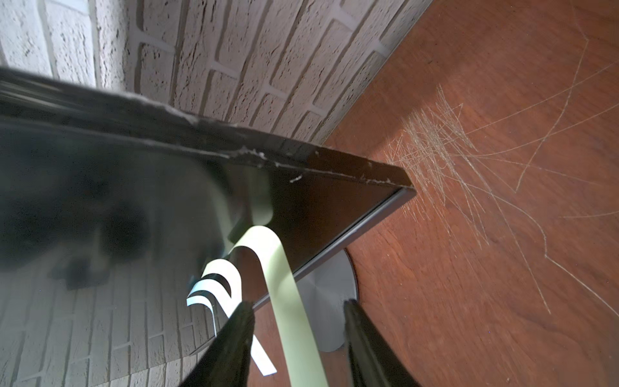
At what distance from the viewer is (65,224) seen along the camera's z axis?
6.5 centimetres

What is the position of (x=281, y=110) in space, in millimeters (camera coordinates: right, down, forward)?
(-56, -149, 414)

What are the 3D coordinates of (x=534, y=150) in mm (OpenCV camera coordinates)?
(205, -36, 207)

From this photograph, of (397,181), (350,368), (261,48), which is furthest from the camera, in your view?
(261,48)

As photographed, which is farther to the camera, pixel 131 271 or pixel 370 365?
pixel 131 271

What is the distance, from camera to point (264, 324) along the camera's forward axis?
0.609m

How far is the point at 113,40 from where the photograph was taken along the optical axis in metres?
0.270

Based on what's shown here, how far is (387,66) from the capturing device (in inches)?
13.75

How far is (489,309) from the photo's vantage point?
8.73 inches

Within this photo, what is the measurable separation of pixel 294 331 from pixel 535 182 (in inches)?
9.76

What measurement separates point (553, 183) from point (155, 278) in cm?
30.7

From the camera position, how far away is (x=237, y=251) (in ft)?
0.381

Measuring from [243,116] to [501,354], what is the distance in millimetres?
452

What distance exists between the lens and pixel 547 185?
0.198m

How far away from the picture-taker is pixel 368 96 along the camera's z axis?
37.6 centimetres

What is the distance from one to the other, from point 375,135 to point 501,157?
16.6 centimetres

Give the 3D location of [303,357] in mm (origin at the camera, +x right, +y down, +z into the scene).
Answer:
(-2, 55, 80)

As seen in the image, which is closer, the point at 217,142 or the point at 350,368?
the point at 217,142

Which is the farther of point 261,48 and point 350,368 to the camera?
point 261,48

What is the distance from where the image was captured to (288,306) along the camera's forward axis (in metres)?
0.087

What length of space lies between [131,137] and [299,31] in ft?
1.106

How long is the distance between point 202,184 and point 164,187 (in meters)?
0.011

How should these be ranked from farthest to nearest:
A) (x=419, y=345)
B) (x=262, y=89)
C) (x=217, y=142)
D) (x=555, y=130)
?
(x=262, y=89) → (x=419, y=345) → (x=555, y=130) → (x=217, y=142)
